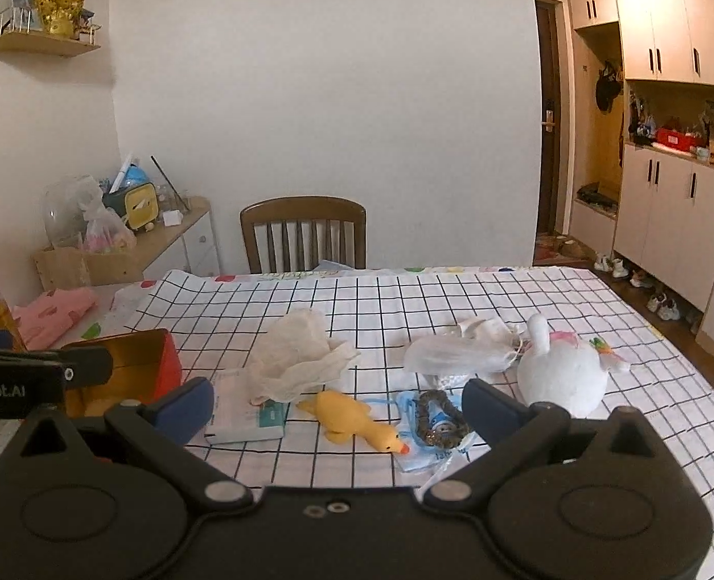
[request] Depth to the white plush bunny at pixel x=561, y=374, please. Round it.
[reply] Approx. 0.35 meters.
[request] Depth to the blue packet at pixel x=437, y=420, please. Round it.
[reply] Approx. 0.39 meters.
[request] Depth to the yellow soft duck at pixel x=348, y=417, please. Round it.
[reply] Approx. 0.38 meters.
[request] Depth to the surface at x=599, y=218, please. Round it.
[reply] Approx. 2.50 meters.
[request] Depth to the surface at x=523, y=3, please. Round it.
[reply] Approx. 1.06 meters.
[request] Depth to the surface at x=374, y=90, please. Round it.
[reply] Approx. 1.22 meters.
